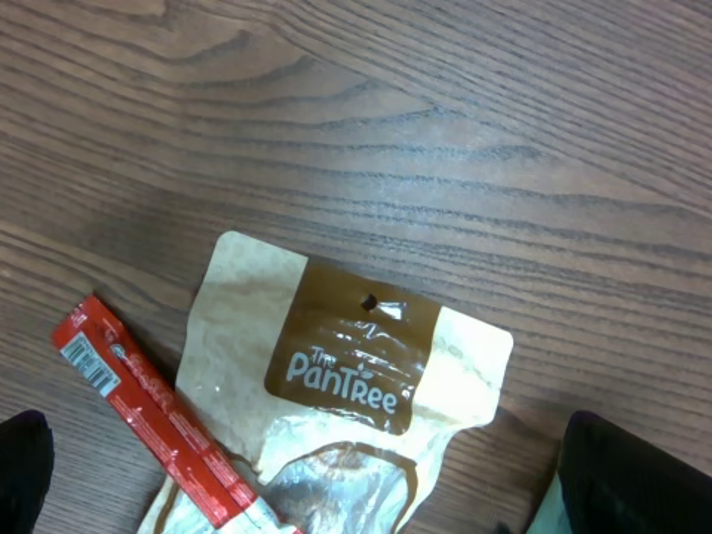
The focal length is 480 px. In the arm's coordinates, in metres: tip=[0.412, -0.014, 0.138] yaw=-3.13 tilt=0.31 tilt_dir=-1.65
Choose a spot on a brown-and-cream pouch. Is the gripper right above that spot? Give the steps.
Brown-and-cream pouch: pixel (337, 371)
Spot straight below the gripper: (288, 301)
Gap right in the image ≈ 0.022 m
Gap up in the image ≈ -0.031 m
Image right, in the arm's axes = (cos(yaw), sin(yaw)) = (cos(-3.13), sin(-3.13)) = (-1.000, -0.012)
Image up, in the arm's axes = (-sin(yaw), cos(yaw)) = (0.012, -1.000)
Move = gap right · image right + gap up · image up = 0.022 · (-1.000, -0.012) + (-0.031) · (0.012, -1.000) = (-0.022, 0.031) m
New position = tip + move = (0.412, -0.014) + (-0.022, 0.031) = (0.390, 0.017) m
Distance to move = √((-0.022)² + 0.031²) = 0.038 m
Lined up (within 0.02 m)? 0.038 ≥ 0.02, so no
